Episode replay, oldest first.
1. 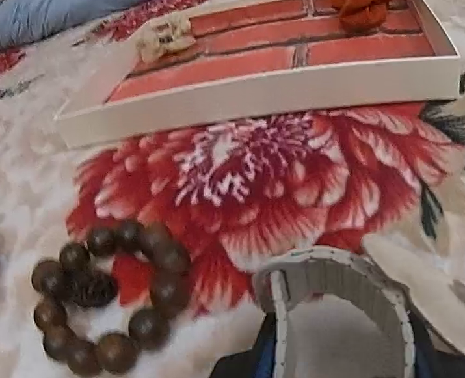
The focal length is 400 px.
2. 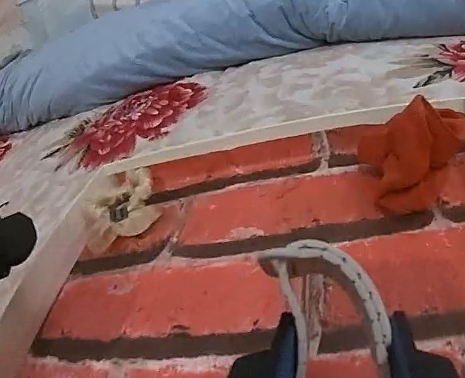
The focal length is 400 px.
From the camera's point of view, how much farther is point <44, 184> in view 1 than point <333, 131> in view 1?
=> About 6.5 centimetres.
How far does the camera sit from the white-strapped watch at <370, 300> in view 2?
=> I'd estimate 10.4 centimetres.
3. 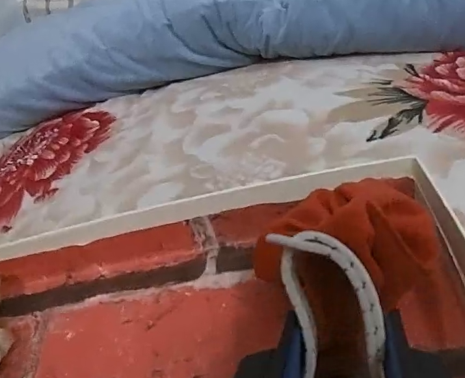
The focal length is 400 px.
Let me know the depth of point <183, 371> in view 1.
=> 15.8 centimetres from the camera.
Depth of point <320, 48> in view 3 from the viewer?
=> 44.0 centimetres.
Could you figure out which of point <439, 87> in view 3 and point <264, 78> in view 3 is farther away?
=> point <264, 78> in view 3
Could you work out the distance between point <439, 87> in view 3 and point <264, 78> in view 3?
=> The distance is about 19.2 centimetres.
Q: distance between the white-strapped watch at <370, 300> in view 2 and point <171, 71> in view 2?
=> It comes to 64.2 centimetres.
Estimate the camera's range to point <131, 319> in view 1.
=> It's about 16.9 centimetres away.
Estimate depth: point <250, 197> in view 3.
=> 21.0 centimetres.
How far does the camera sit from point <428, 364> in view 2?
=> Depth: 7.9 centimetres.
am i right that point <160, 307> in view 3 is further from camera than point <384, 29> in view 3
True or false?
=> False.
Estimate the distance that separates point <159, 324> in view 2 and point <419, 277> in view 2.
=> My estimate is 15.1 centimetres.
